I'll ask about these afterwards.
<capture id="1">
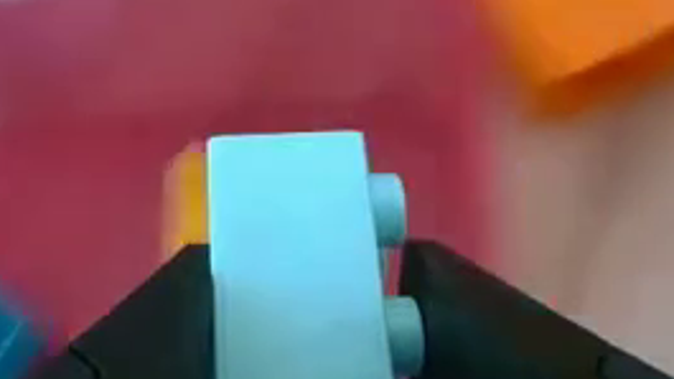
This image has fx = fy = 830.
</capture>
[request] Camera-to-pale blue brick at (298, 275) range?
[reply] Estimated at 9.2 cm.
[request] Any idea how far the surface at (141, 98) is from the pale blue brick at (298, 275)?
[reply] About 19.3 cm.
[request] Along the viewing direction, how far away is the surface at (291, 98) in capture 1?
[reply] The camera is 26.7 cm from the surface at (291, 98) in capture 1.
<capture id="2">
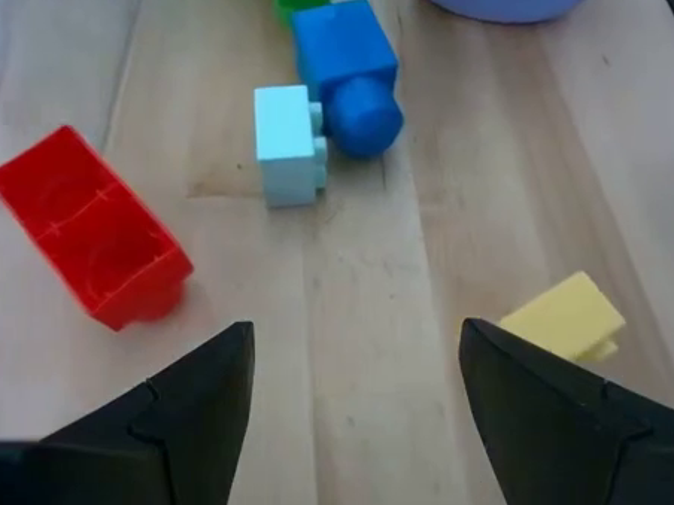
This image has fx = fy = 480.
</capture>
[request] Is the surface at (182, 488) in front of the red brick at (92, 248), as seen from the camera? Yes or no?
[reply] yes
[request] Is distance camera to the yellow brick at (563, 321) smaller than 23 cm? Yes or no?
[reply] yes
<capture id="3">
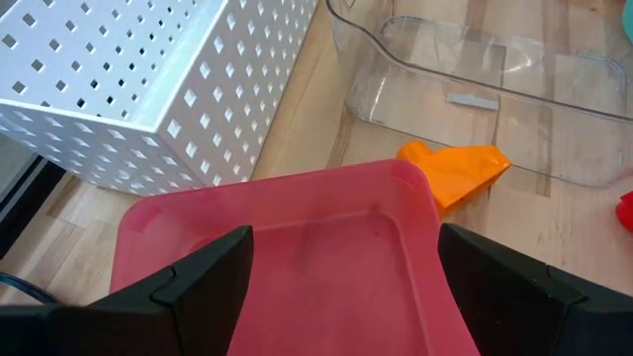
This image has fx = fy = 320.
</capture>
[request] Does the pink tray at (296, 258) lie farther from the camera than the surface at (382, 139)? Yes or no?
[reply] no
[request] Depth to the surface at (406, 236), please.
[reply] Roughly 23.7 cm.
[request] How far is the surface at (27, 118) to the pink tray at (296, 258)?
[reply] Just about 18.4 cm.
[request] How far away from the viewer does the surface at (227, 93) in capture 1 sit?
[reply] 26.6 cm from the camera.
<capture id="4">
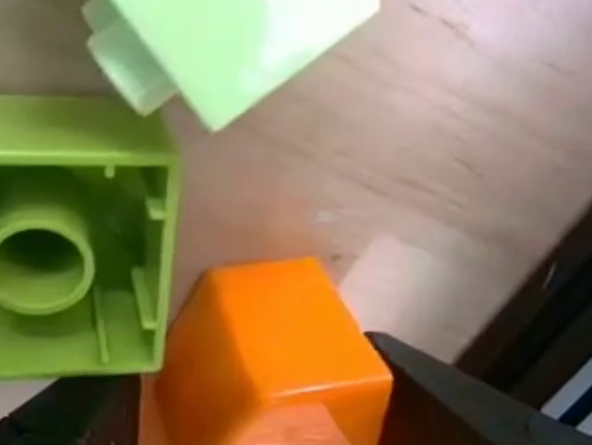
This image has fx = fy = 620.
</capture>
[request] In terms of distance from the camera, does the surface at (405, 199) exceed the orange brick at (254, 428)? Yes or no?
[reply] yes
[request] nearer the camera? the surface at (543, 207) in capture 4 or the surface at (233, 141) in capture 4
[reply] The surface at (233, 141) in capture 4.
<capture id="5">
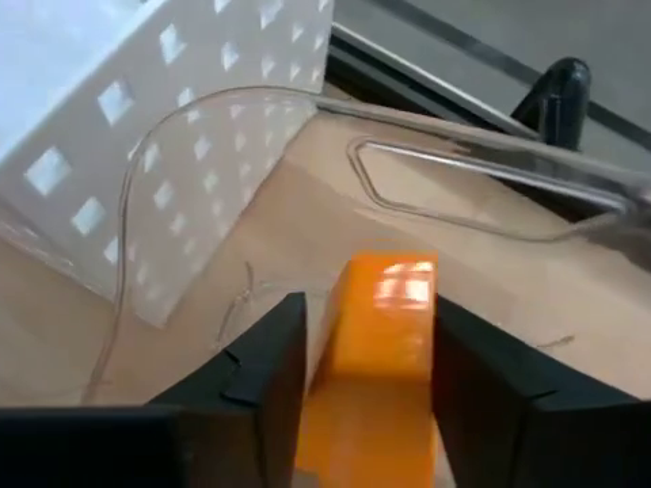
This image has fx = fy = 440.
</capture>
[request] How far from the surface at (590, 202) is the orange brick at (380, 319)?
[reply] I get 18.7 cm.
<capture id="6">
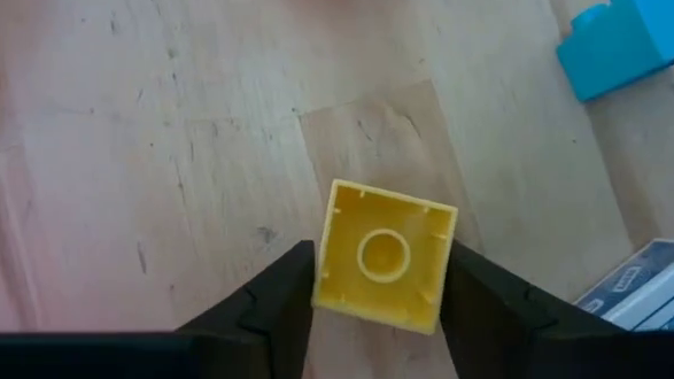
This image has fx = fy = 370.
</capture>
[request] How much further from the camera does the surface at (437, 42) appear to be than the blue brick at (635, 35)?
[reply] That's about 3.0 cm.
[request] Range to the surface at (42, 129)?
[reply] About 11.8 cm.
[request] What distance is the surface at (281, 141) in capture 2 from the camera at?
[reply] Its depth is about 16.2 cm.
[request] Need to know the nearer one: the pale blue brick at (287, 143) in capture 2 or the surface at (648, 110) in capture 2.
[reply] That's the pale blue brick at (287, 143) in capture 2.
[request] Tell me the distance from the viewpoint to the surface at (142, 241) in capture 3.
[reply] That's 20.4 cm.
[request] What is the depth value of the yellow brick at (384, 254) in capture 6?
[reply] Looks like 9.4 cm.
